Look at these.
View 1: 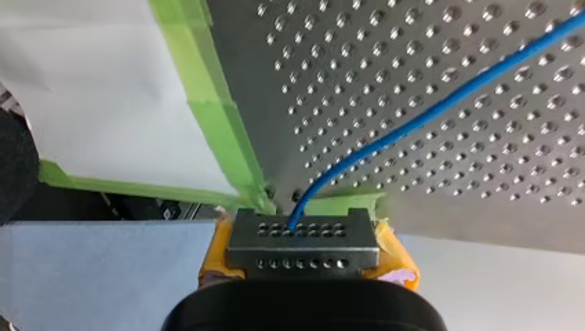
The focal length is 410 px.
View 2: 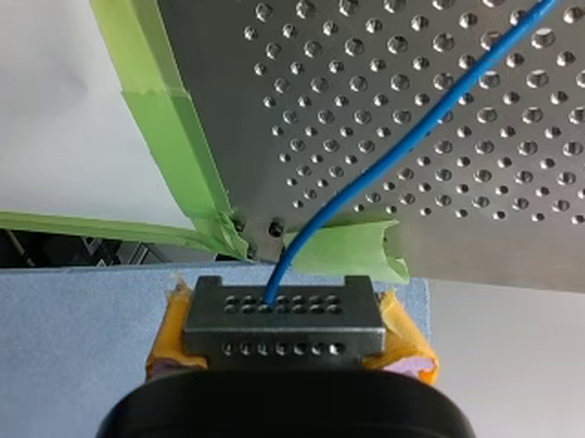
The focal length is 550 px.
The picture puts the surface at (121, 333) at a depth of 48.4 cm.
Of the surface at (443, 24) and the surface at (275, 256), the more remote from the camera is the surface at (275, 256).
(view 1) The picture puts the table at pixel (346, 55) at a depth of 26.7 cm.
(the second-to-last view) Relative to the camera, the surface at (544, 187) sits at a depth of 30.0 cm.
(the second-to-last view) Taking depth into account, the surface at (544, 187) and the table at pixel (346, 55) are 17.3 cm apart.
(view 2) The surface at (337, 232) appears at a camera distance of 36.5 cm.
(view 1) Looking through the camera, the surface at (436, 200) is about 34.5 cm away.
